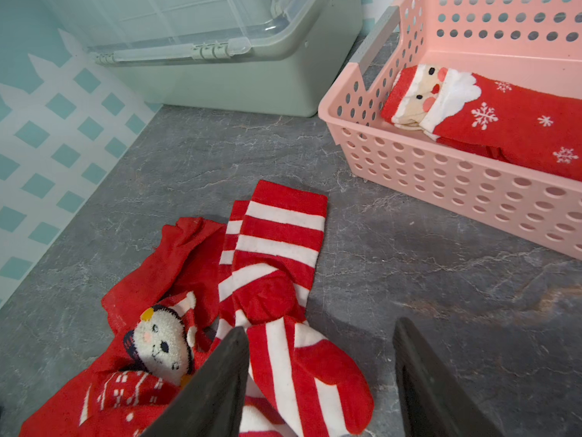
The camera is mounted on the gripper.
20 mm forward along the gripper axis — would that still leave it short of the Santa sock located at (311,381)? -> yes
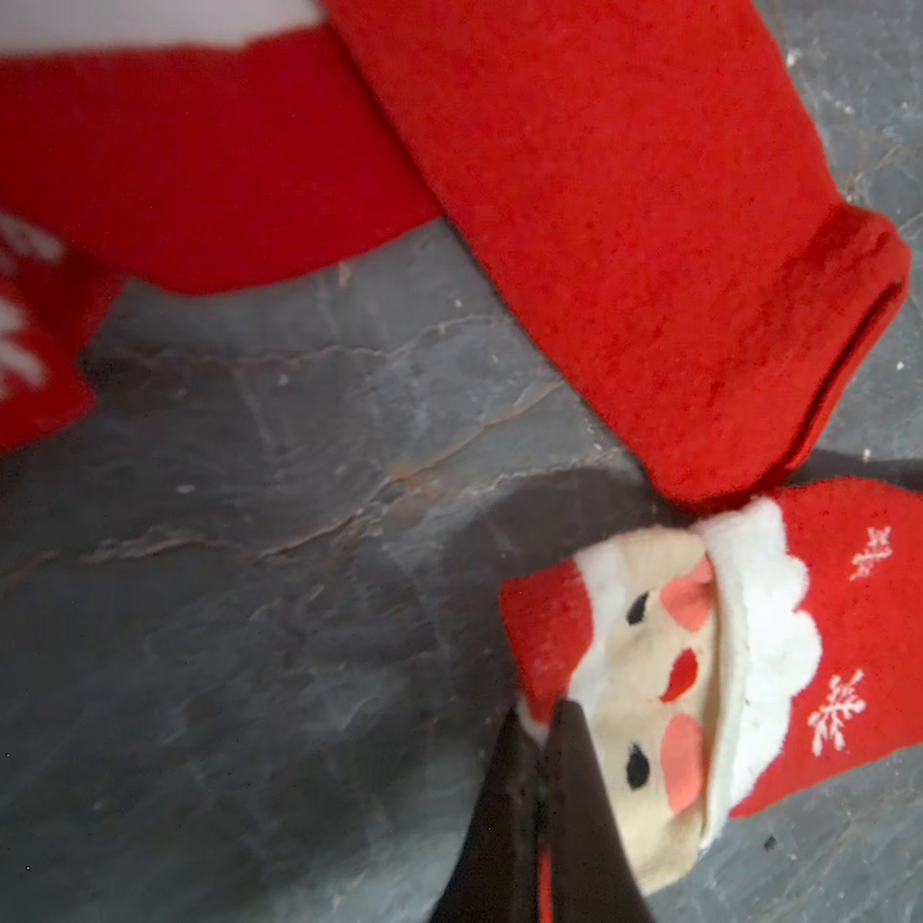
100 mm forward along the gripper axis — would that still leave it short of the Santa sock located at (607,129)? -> no
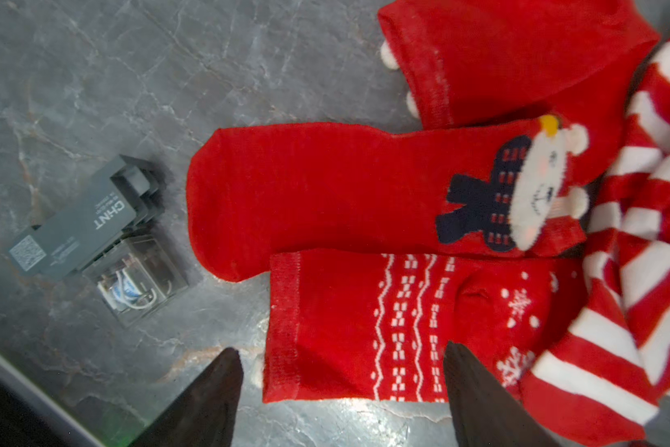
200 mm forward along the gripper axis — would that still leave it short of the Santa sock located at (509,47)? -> no
